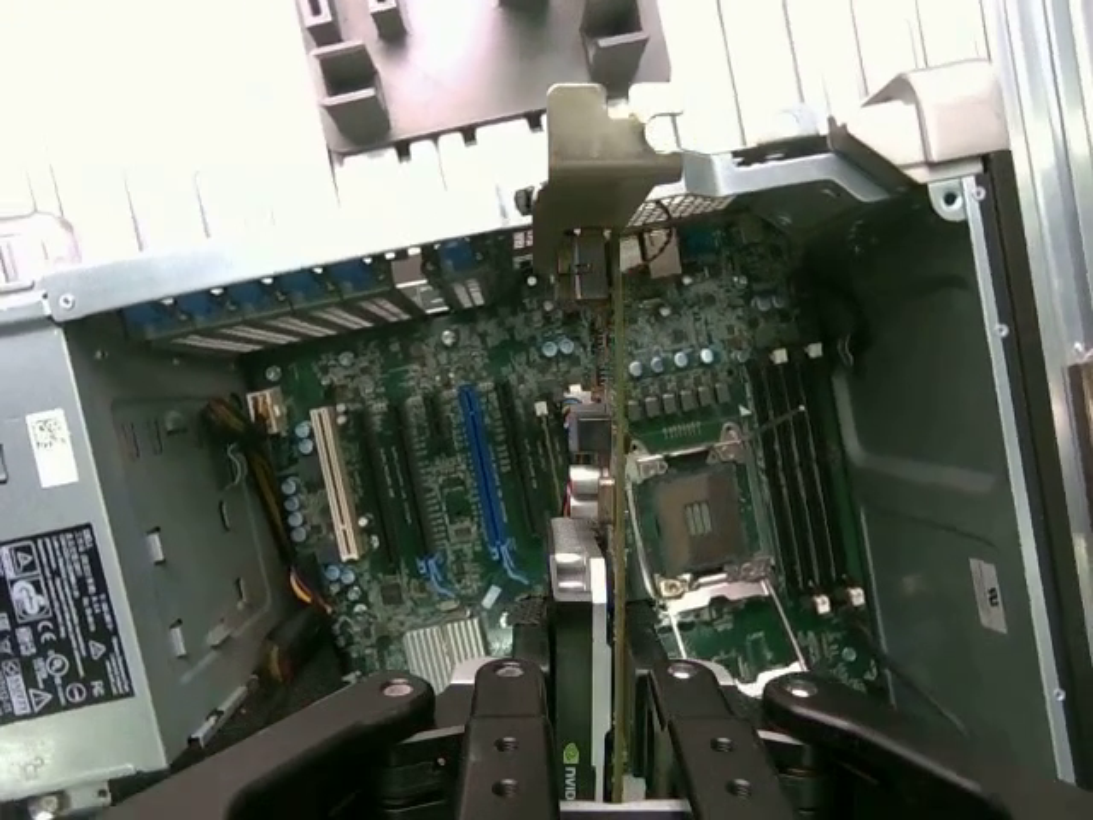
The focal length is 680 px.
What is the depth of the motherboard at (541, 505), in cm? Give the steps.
Physical span ≈ 31.4 cm
Edge pixels: (304, 556), (838, 442)
Span in the image = √((838 - 304)² + (556 - 442)²) = 546 px
Depth = focal length · physical span / span in the image = 680 · 31.4 / 546 = 39.1 cm
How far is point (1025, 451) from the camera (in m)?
0.245
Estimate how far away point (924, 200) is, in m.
0.245
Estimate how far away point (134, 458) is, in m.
0.258
